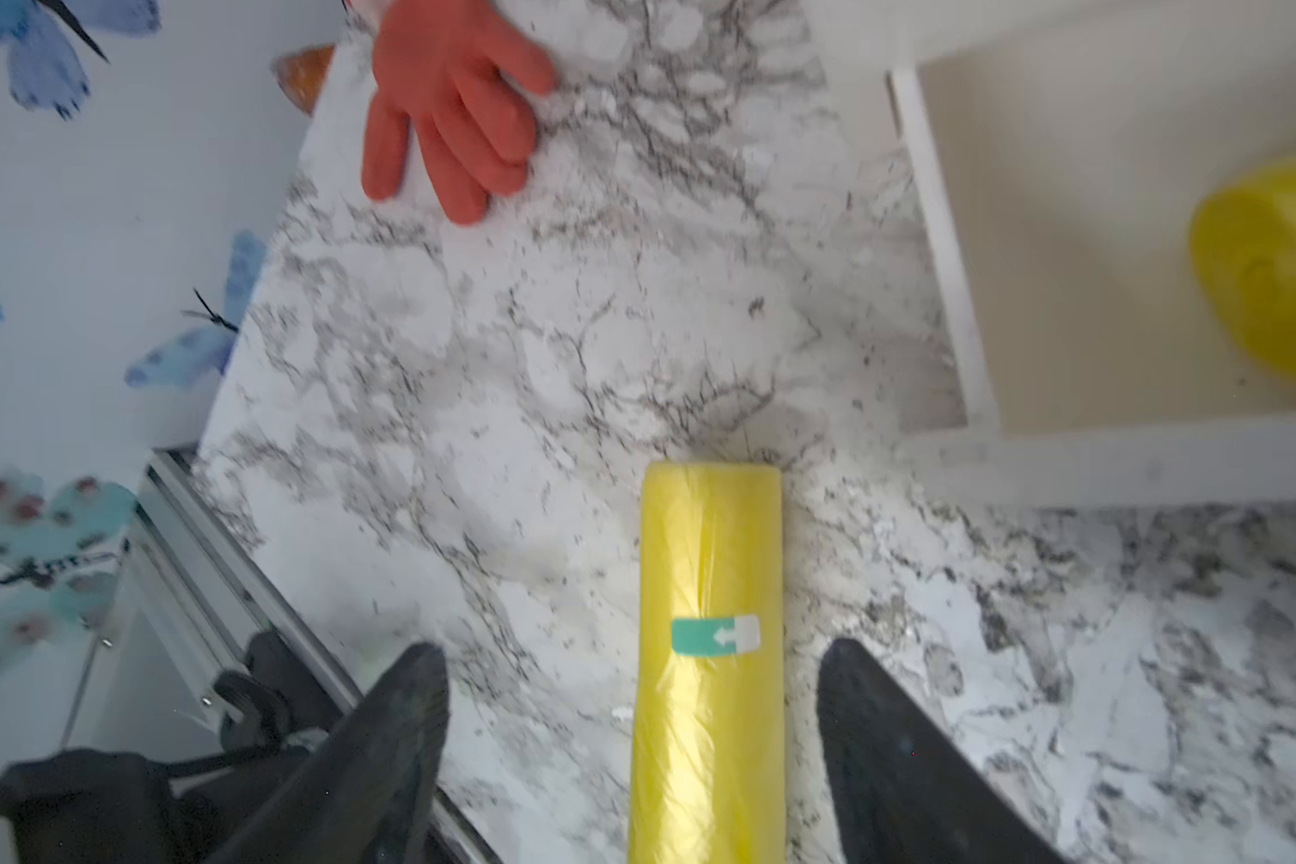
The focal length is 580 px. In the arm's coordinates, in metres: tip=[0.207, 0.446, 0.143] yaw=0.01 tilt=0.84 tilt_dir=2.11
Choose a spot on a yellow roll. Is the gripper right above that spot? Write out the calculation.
Yellow roll: at (706, 779)
Going straight down, the gripper lands at: (789, 587)
Offset right in the picture ≈ -0.022 m
Offset up in the picture ≈ -0.050 m
Picture right, in the arm's axes = (cos(yaw), sin(yaw)) = (cos(0.01), sin(0.01)) = (1.000, 0.010)
Picture up, in the arm's axes = (-sin(yaw), cos(yaw)) = (-0.010, 1.000)
Move = offset right × picture right + offset up × picture up = -0.022 × (1.000, 0.010) + (-0.050) × (-0.010, 1.000) = (-0.021, -0.050) m
Goal = tip + move = (0.207, 0.446) + (-0.021, -0.050) = (0.186, 0.396) m
Length of the move = √((-0.021)² + (-0.050)²) = 0.054 m
Lined up (within 0.02 m)? 0.054 ≥ 0.02, so no
